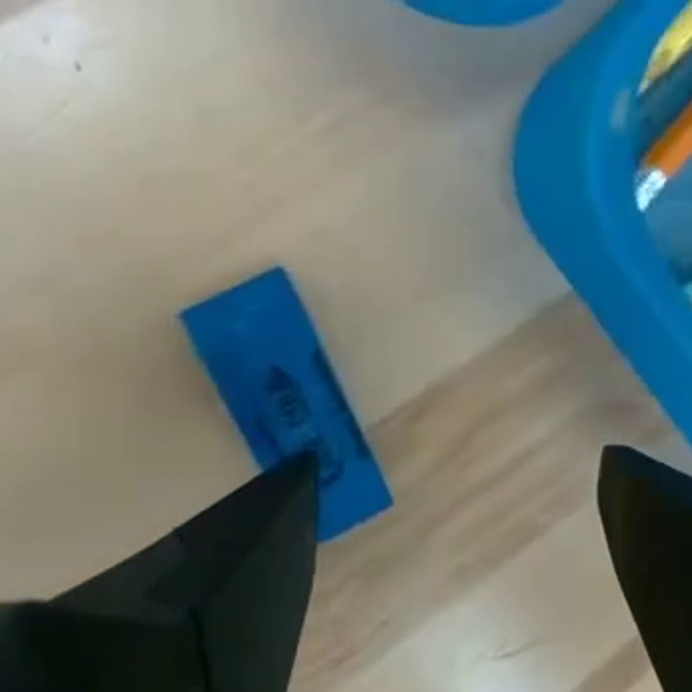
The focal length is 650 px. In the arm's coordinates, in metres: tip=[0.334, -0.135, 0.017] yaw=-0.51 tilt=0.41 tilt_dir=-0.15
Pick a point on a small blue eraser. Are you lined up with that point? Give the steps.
Small blue eraser: pixel (278, 407)
Where the gripper would land: (397, 431)
Gap right in the image ≈ -0.025 m
Gap up in the image ≈ 0.009 m
Image right, in the arm's axes = (cos(yaw), sin(yaw)) = (cos(-0.51), sin(-0.51)) = (0.873, -0.488)
Image up, in the arm's axes = (-sin(yaw), cos(yaw)) = (0.488, 0.873)
Move = gap right × image right + gap up × image up = -0.025 × (0.873, -0.488) + 0.009 × (0.488, 0.873) = (-0.017, 0.020) m
New position = tip + move = (0.334, -0.135) + (-0.017, 0.020) = (0.317, -0.115) m
Distance to move = √((-0.017)² + 0.020²) = 0.026 m
Lined up (within 0.02 m)? 0.026 ≥ 0.02, so no
